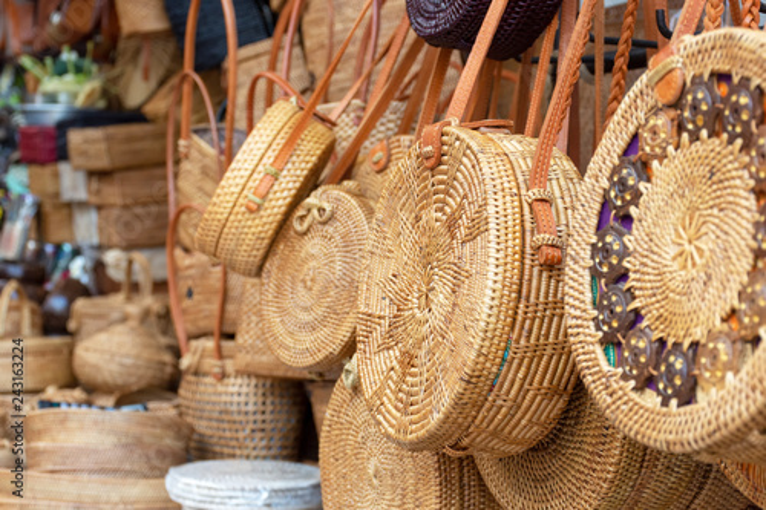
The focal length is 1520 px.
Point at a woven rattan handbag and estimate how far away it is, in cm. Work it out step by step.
Pixel: (602, 470)
Edge pixels: (477, 458), (746, 501)
Size in pixels = √((746 - 477)² + (501 - 458)²) = 272 px
Actual size ≈ 18.6 cm
Distance from the camera = focal length · actual size / size in pixels = 1520 · 18.6 / 272 = 103.9 cm
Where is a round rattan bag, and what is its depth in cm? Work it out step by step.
Pixel: (464, 300)
Edge pixels: (461, 451), (471, 132)
Size in pixels = √((471 - 461)² + (451 - 132)²) = 319 px
Actual size ≈ 21.9 cm
Distance from the camera = focal length · actual size / size in pixels = 1520 · 21.9 / 319 = 104.4 cm
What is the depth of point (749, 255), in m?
0.892
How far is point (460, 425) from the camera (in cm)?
103.9
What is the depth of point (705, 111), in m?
0.917
